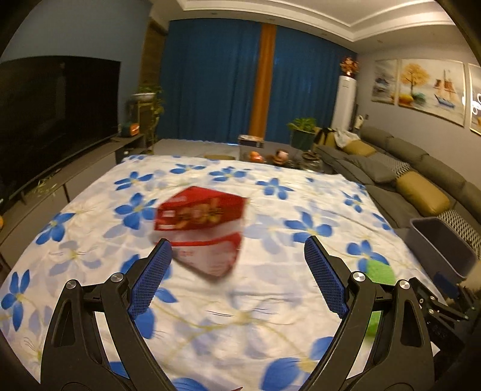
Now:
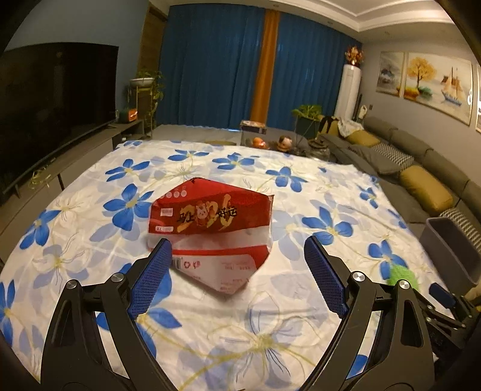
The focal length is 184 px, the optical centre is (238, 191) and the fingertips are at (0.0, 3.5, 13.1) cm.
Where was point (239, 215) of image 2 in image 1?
[225, 213]
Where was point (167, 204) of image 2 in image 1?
[170, 207]
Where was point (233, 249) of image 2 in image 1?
[220, 239]
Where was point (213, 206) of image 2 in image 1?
[206, 207]
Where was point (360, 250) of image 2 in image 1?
[339, 248]
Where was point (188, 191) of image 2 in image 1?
[187, 197]
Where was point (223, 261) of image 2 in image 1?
[212, 250]
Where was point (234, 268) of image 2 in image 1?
[221, 255]
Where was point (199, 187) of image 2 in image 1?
[196, 194]
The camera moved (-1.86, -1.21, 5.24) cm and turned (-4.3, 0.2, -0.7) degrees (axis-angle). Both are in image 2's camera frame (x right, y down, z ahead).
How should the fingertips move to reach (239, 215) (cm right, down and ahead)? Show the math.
Same point in image 1: (225, 213)
Lens distortion: small
With the camera's turn undone = (225, 213) rotated by (4.3, -0.2, 0.7) degrees = (224, 199)
Shift in y = 199 − 215 = -16 px
Pixels from centre = 199 − 191 = 8 px
Depth = (focal length × move down − pixels from centre × move ahead) / shift = (184 × (-1.21) − 8 × 5.24) / (-16) = (-222.64 − 41.92) / (-16) = -264.56 / (-16) = 16.5 cm
Right of the camera = (x − centre x) × depth / focal length = (239 − 238) × 16.5 / 184 = 0.1 cm
Down from the camera = (y − centre y) × depth / focal length = (215 − 191) × 16.5 / 184 = 2.2 cm
Offset = (right, down, depth) − fingertips = (0.1, 2.2, 16.5) − (0.0, 3.5, 13.1) = (0.1, -1.3, 3.4) cm
Between the fingers? no
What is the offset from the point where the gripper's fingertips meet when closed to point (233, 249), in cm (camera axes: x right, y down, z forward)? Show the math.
Same point in image 1: (220, 239)
Lens distortion: small
With the camera's turn undone = (220, 239) rotated by (4.3, -0.2, 0.7) degrees = (219, 224)
Shift in y = 224 − 249 = -25 px
Pixels from centre = 224 − 191 = 33 px
Depth = (focal length × move down − pixels from centre × move ahead) / shift = (184 × (-1.21) − 33 × 5.24) / (-25) = (-222.64 − 172.92) / (-25) = -395.56 / (-25) = 15.8 cm
Right of the camera = (x − centre x) × depth / focal length = (233 − 238) × 15.8 / 184 = -0.4 cm
Down from the camera = (y − centre y) × depth / focal length = (249 − 191) × 15.8 / 184 = 5.0 cm
Offset = (right, down, depth) − fingertips = (-0.4, 5.0, 15.8) − (0.0, 3.5, 13.1) = (-0.4, 1.5, 2.7) cm
Between the fingers? no
